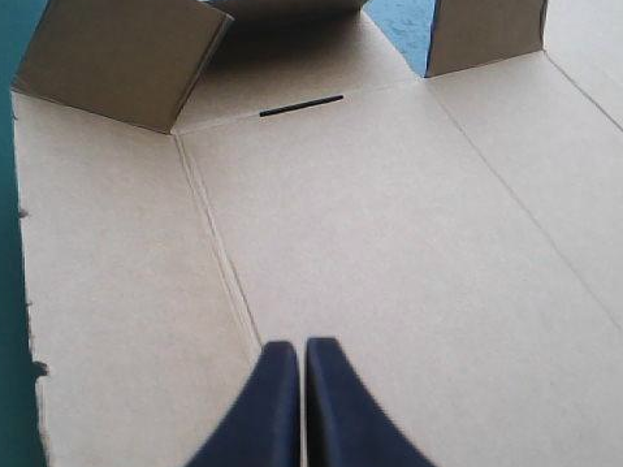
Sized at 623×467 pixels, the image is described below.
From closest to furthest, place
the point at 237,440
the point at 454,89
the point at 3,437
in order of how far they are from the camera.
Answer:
the point at 237,440, the point at 3,437, the point at 454,89

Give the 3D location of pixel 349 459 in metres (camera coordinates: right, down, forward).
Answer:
(0.004, 0.027, 0.078)

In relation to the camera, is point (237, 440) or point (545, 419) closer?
point (237, 440)

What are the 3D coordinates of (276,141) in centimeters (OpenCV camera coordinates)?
(-2.2, -5.9, 40.7)

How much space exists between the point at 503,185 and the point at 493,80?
10.6 centimetres

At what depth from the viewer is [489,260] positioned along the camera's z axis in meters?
0.350

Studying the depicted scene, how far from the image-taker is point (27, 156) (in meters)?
0.314

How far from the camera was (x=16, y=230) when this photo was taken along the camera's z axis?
0.351 metres

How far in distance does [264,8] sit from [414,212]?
0.583 feet

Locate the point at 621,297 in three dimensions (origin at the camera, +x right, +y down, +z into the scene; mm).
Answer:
(158, 33, 337)

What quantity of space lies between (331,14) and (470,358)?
11.75 inches

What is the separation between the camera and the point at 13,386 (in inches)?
11.49

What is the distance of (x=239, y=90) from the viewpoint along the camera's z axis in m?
0.438

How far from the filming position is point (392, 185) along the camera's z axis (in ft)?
1.261

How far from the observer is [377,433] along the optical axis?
0.276 feet

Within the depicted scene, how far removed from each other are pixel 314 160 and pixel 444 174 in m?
0.079

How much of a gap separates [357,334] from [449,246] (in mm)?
78

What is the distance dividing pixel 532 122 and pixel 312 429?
37.2 centimetres

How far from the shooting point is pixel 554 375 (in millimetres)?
307

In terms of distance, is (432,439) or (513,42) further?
(513,42)

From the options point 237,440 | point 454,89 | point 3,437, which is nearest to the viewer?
point 237,440

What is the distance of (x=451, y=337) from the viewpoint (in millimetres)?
318

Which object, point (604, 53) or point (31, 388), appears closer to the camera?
point (31, 388)
